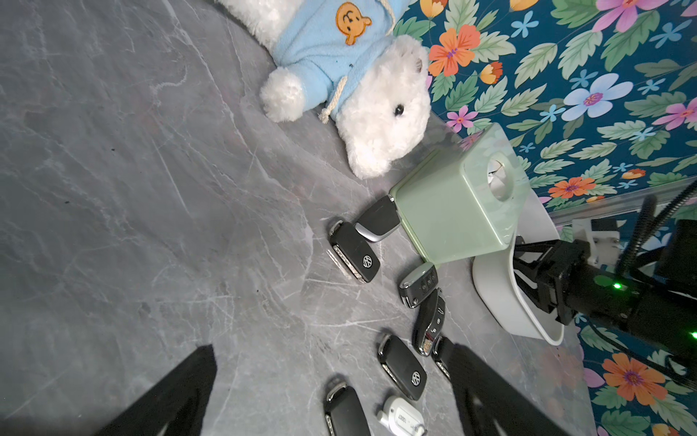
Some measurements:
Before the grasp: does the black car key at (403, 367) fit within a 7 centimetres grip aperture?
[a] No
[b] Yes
[b]
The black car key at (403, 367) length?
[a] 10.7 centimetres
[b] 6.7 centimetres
[b]
